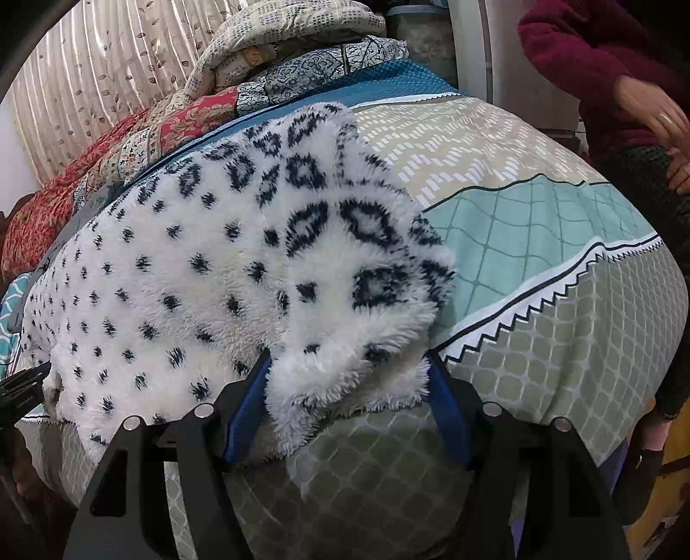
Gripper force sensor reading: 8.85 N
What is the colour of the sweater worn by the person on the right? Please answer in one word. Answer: Maroon
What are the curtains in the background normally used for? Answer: Curtains are normally used to cover a window in order to block light and provide privacy.
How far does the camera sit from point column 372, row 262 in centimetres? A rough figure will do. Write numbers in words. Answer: Ten centimetres
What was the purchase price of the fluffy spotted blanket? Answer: The price of the fluffy spotted blanket cannot be determined from the photo.
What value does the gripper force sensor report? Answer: The gripper force sensor reports a value of 8.85 N.
